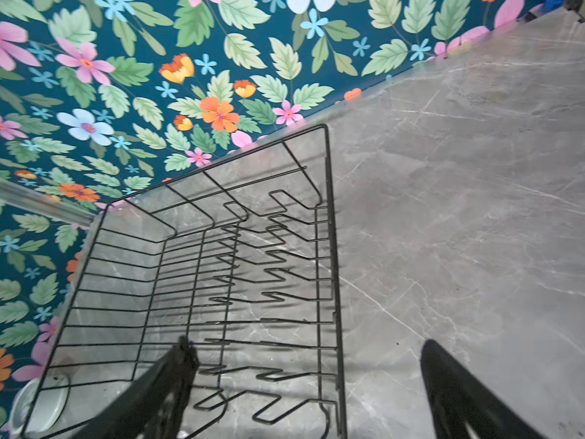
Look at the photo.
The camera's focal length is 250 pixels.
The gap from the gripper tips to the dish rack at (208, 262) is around 15.8 inches.
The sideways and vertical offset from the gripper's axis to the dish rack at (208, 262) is 6.8 inches left and 7.7 inches down.
